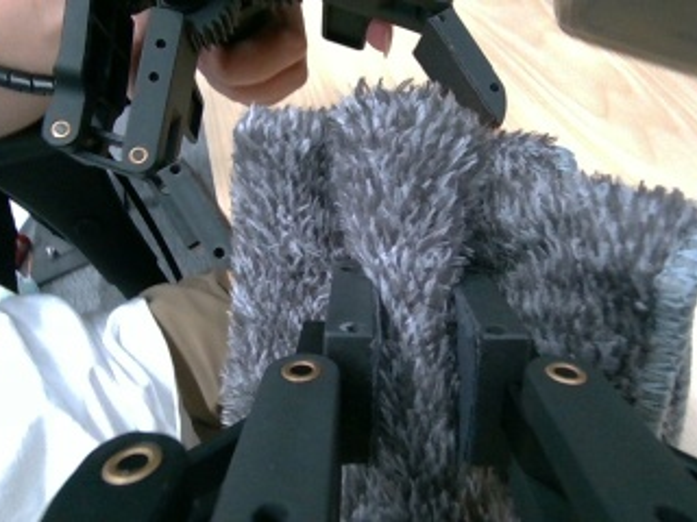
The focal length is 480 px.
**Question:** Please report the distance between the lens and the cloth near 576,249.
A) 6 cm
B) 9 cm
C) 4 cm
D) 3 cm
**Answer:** B

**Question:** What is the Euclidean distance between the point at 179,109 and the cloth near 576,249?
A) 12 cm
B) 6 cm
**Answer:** A

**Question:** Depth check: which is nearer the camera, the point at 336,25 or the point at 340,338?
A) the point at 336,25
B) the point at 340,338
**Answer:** B

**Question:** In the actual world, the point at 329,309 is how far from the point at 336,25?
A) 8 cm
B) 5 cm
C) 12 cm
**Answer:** C

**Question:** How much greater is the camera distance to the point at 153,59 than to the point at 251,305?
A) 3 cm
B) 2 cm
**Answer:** A

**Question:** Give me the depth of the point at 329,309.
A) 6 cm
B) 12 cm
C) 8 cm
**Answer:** C

